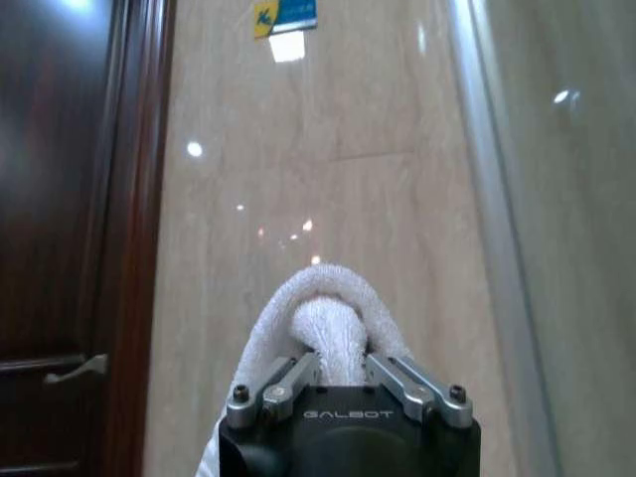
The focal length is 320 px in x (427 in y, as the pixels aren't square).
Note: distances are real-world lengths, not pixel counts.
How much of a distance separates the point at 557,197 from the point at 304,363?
47.4 cm

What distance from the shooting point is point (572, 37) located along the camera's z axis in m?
0.521

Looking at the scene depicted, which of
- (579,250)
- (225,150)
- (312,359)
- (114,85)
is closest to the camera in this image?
(312,359)

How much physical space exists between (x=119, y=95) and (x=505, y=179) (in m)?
0.780

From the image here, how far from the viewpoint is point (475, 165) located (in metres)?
0.485

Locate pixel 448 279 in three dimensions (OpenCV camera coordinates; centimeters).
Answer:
(18.5, 4.2, 46.4)

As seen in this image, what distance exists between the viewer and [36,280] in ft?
2.129

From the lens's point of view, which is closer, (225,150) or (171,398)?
(171,398)

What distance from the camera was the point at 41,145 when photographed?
72.1 cm

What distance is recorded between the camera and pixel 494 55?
19.90 inches

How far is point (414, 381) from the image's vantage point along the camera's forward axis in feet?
0.489

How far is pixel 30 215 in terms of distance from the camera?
686mm

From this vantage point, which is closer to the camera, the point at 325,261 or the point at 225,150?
the point at 325,261

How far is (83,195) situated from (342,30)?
1.921 feet

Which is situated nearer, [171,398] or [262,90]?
[171,398]

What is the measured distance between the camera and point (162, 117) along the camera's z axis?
572 millimetres

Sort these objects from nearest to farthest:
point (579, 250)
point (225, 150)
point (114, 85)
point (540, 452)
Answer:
point (540, 452), point (579, 250), point (225, 150), point (114, 85)

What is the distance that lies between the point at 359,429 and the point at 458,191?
17.19 inches

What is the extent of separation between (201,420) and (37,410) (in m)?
0.372

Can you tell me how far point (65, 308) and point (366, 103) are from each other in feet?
2.100

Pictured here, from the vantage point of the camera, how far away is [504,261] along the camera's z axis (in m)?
0.430

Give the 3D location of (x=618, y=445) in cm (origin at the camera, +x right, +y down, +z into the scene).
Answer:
(36.4, 18.8, 39.3)

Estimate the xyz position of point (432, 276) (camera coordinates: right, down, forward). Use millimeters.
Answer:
(163, 39, 468)
